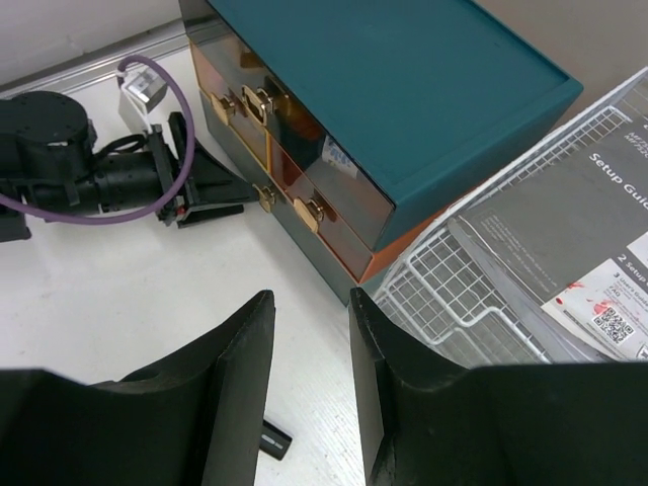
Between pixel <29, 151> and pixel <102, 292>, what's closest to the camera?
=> Pixel <29, 151>
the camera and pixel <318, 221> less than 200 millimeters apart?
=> No
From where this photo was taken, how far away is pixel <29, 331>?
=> 428 millimeters
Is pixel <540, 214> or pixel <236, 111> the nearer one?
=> Pixel <540, 214>
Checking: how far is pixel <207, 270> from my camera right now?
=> 481 millimeters
